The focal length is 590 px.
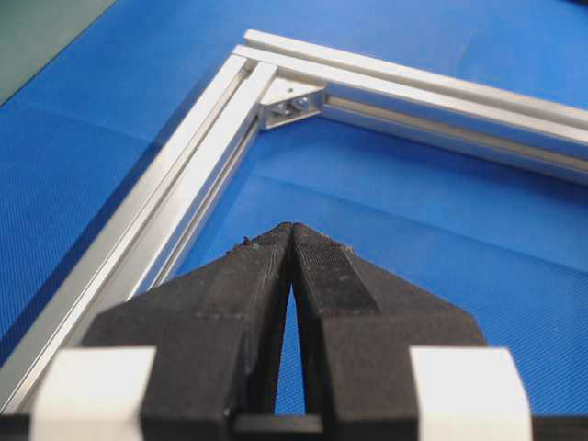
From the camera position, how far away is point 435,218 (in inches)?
12.07

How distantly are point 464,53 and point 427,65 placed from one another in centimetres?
3.3

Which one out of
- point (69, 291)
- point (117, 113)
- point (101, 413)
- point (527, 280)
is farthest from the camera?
point (117, 113)

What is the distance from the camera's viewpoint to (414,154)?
338mm

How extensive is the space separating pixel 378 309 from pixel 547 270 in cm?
24.2

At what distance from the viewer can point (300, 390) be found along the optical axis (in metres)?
0.239

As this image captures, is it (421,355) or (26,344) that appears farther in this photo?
(26,344)

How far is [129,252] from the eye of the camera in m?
0.265

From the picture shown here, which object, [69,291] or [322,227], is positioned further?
[322,227]

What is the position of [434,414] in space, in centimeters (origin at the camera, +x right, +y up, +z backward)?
(1.5, -2.0, -6.0)

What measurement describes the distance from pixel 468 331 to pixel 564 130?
0.916 feet

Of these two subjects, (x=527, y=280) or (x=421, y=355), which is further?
(x=527, y=280)

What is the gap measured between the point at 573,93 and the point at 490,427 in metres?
0.382

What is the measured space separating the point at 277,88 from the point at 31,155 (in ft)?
0.475

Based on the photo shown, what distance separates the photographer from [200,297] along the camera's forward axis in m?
0.084

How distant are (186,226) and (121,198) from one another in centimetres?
5.0

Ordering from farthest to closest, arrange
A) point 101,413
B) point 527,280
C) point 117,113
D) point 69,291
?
point 117,113, point 527,280, point 69,291, point 101,413

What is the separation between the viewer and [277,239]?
133mm

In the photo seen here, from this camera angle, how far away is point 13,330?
25.4cm

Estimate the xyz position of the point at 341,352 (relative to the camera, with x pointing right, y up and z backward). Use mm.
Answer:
(7, -16, -67)

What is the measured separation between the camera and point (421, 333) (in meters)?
0.070

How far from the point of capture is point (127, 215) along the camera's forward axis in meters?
0.272

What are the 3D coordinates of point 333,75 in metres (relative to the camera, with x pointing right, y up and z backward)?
(0.029, 0.082, -0.341)
